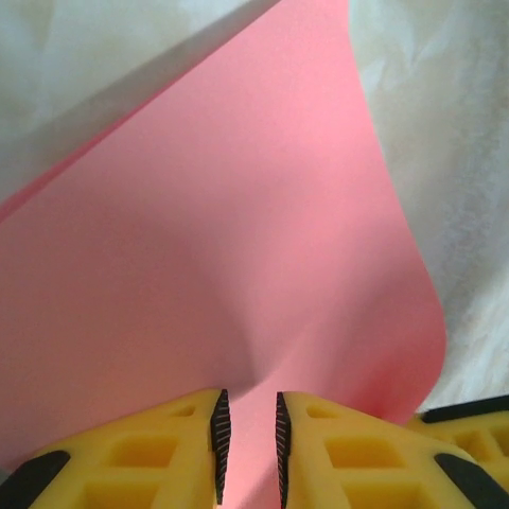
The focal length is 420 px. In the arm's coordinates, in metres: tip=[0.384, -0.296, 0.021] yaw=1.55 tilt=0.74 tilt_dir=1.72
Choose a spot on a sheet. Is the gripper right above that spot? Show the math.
Sheet: pixel (233, 233)
Where the gripper would land: (237, 400)
Gap right in the image ≈ -0.001 m
Gap up in the image ≈ 0.041 m
Image right, in the arm's axes = (cos(yaw), sin(yaw)) = (cos(1.55), sin(1.55)) = (0.021, 1.000)
Image up, in the arm's axes = (-sin(yaw), cos(yaw)) = (-1.000, 0.021)
Move = gap right * image right + gap up * image up = -0.001 * (0.021, 1.000) + 0.041 * (-1.000, 0.021) = (-0.041, 0.000) m
New position = tip + move = (0.384, -0.296) + (-0.041, 0.000) = (0.343, -0.296) m
Length of the move = sqrt((-0.041)^2 + 0.000^2) = 0.041 m
Lined up (within 0.02 m)? 0.041 >= 0.02, so no
